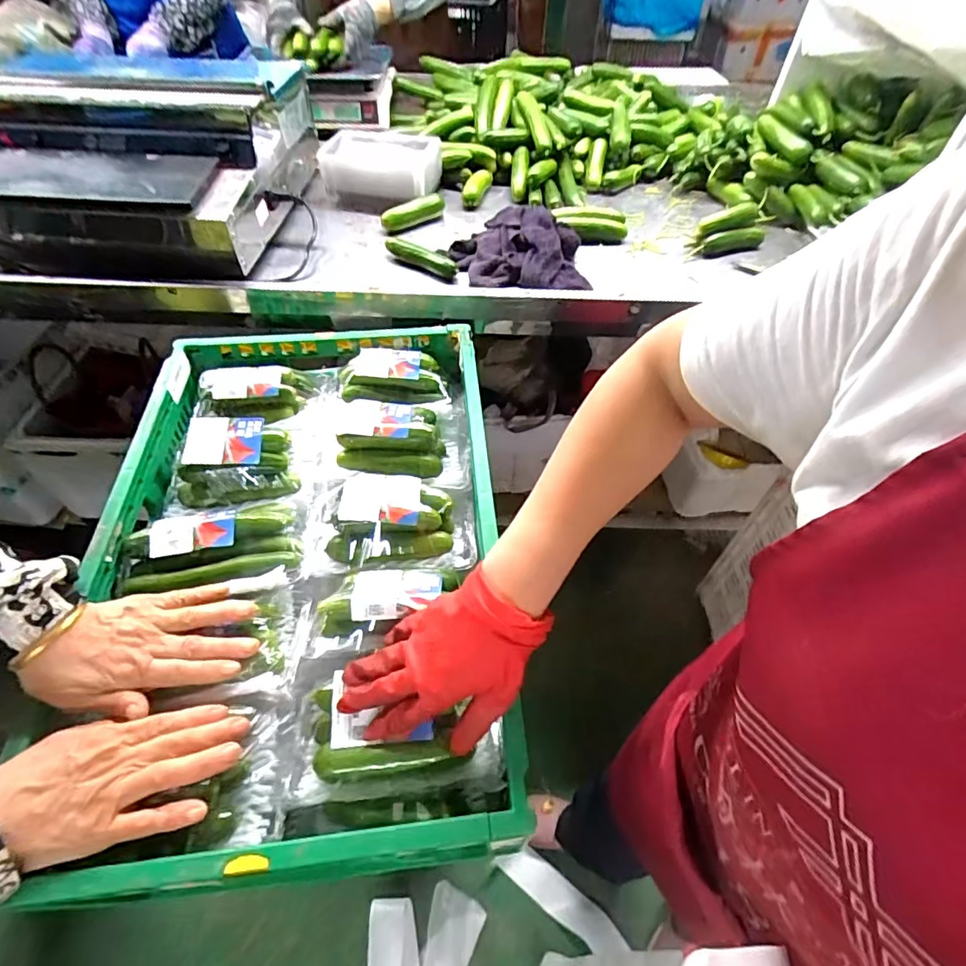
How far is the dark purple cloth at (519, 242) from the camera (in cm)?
79.0
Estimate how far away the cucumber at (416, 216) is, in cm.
87.3
